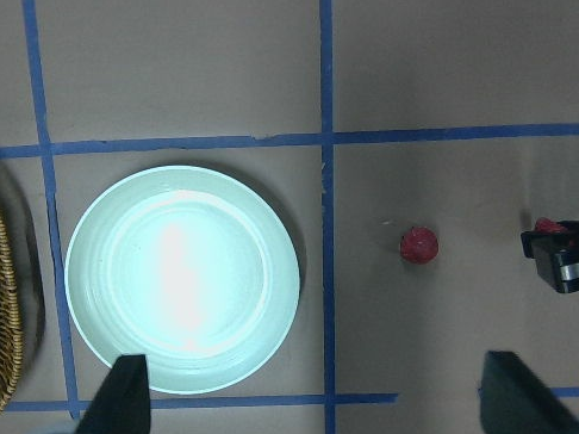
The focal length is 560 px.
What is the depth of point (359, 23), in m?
0.446
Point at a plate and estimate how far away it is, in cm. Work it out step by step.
Position in the image: (182, 278)
Edge pixels: (79, 221), (286, 335)
Size in pixels = √((286 - 79)² + (335 - 221)²) = 236 px
Physical size ≈ 19.7 cm
Depth = focal length · physical size / size in pixels = 560 · 19.7 / 236 = 46.7 cm
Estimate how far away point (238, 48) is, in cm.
45.1
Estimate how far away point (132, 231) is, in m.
0.475
